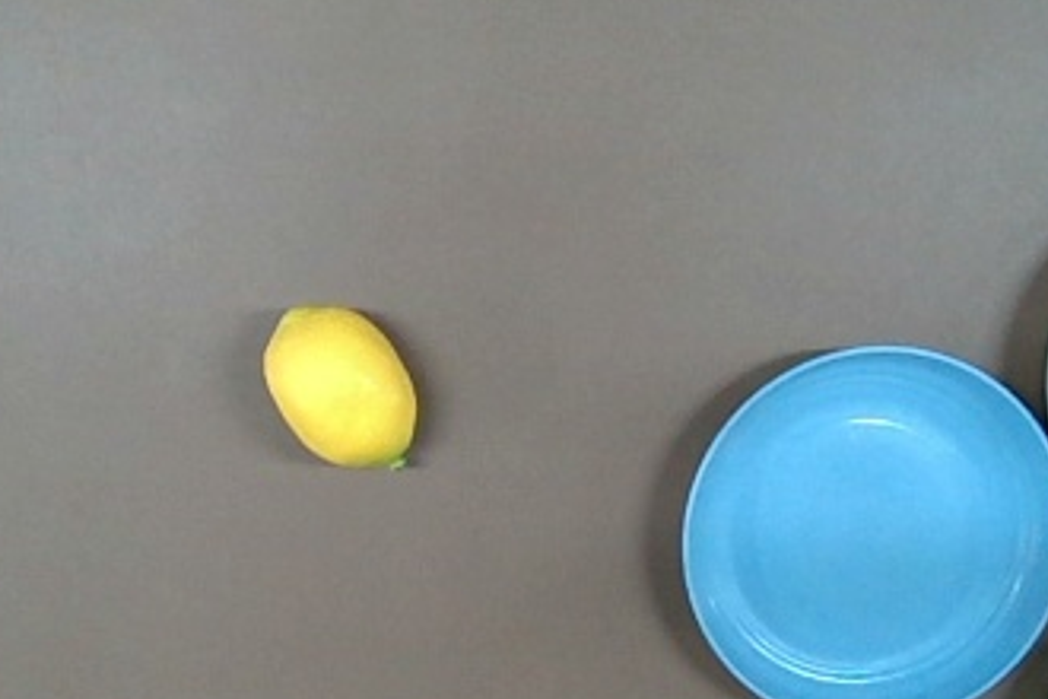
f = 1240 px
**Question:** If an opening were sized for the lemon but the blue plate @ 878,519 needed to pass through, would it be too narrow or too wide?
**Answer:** too narrow

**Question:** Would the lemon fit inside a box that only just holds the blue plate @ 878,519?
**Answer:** yes

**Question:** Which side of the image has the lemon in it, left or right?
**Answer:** left

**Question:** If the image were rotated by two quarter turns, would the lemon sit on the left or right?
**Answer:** right

